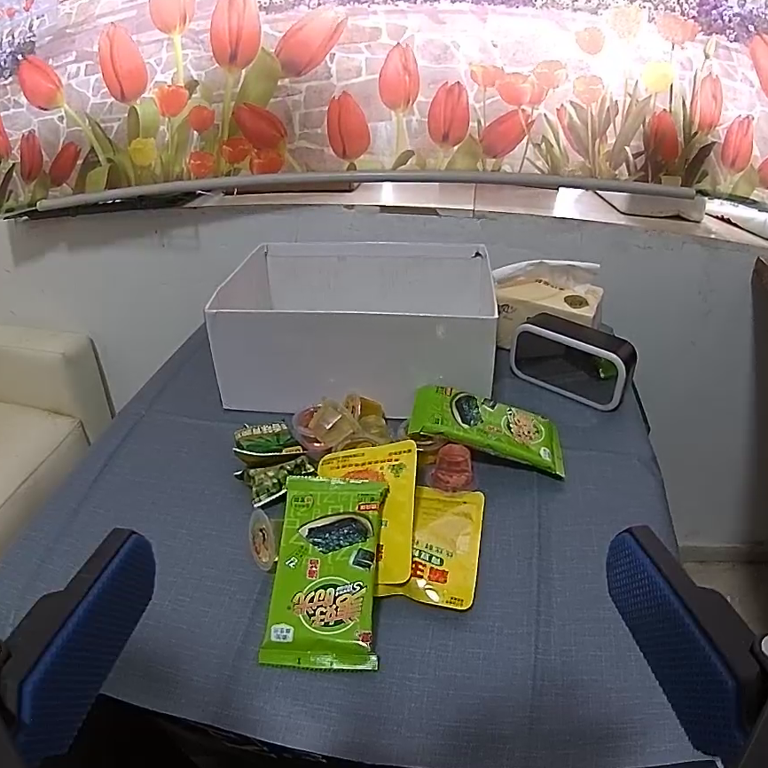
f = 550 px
Q1. Which object has the smaller footprint in reality, the white box seen at [309, 321] or the green pack seen at [324, 585]?
A1. the green pack

Q2. Relative to the white box seen at [309, 321], is the tissue box seen at [526, 297] on the left or the right in the image?
A2. right

Q3. The tissue box seen at [526, 297] is fixed in place; which horizontal direction should the green pack seen at [324, 585] be shifted to reach it?
A3. right

Q4. With respect to the tissue box seen at [526, 297], where is the green pack seen at [324, 585] in depth from the camera: closer or farther?
A4. closer

Q5. Which vertical direction in the frame gets the white box seen at [309, 321] over to the green pack seen at [324, 585]?
A5. down

Q6. Toward the tissue box seen at [526, 297], does the green pack seen at [324, 585] need to move up or down in the image?
A6. up

